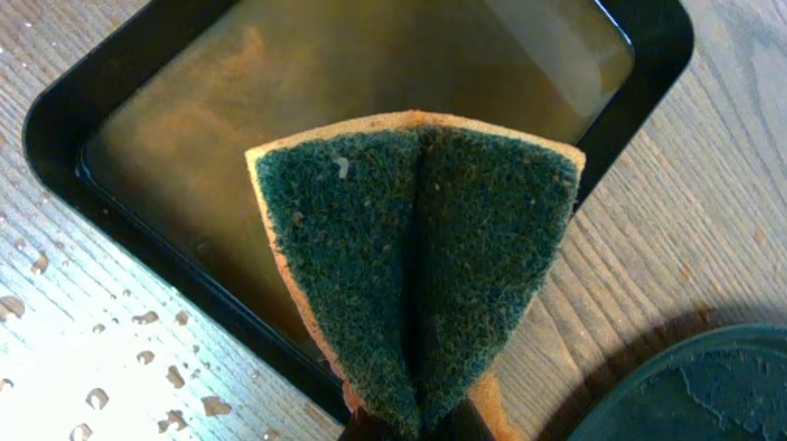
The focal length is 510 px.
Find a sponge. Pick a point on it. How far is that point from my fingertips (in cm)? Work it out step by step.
Where the fingertips would meet: pixel (410, 408), depth ≈ 9.5 cm
Sponge: pixel (416, 199), depth ≈ 8.2 cm
Forward = object depth − fingertip depth = 8.2 − 9.5 = -1.3 cm
Right of the fingertips ≈ 0.1 cm
Down from the fingertips ≈ -3.9 cm
Total distance = √(forward² + right² + down²) = √((-1.3)² + 0.1² + (-3.9)²) = 4.1 cm
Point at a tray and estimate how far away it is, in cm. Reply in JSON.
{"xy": [101, 83], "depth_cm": 19.2}
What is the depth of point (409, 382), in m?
0.077
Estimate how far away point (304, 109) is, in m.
0.238
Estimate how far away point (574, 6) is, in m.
0.286
